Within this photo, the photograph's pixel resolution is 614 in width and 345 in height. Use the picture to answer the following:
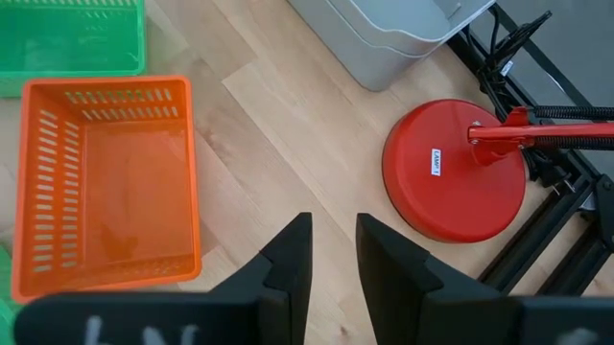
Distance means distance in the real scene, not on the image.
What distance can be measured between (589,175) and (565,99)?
0.306ft

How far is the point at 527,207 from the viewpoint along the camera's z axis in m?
0.351

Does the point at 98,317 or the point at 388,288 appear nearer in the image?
the point at 98,317

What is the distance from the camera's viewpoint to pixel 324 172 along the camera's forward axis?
308 mm

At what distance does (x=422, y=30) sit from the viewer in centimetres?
34.4

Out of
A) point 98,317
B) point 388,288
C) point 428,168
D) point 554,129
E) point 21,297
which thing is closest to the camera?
point 98,317

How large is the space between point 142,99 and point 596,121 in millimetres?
363

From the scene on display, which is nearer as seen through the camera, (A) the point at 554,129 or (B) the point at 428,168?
(A) the point at 554,129

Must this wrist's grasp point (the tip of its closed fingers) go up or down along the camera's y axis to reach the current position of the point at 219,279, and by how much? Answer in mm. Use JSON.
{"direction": "down", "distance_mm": 73}

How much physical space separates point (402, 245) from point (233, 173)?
234 mm

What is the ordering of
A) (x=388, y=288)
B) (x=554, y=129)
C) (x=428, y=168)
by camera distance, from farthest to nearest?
(x=428, y=168), (x=554, y=129), (x=388, y=288)

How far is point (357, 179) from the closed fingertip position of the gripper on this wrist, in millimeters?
208

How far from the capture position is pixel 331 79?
0.334m

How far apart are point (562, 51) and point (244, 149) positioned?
41.4cm

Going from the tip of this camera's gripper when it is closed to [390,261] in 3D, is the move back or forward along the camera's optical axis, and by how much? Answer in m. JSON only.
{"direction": "back", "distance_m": 0.035}

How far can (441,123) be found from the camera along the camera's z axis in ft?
1.035

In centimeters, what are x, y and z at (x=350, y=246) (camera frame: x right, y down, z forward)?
(4.2, 6.9, 29.5)

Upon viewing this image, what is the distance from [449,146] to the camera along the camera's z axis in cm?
31.2

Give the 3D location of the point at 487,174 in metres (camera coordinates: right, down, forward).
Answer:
(0.183, 0.001, 0.312)

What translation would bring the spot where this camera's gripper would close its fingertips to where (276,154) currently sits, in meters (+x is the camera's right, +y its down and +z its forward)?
(-0.040, -0.037, 0.194)

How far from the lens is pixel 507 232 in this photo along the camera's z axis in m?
0.340

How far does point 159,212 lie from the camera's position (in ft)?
0.890

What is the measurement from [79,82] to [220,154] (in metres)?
0.119

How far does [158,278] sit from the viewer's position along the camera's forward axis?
20.9 cm

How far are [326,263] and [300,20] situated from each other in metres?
0.261

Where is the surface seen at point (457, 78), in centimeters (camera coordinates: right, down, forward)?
(17.8, -11.3, 36.5)

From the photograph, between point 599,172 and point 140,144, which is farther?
point 599,172
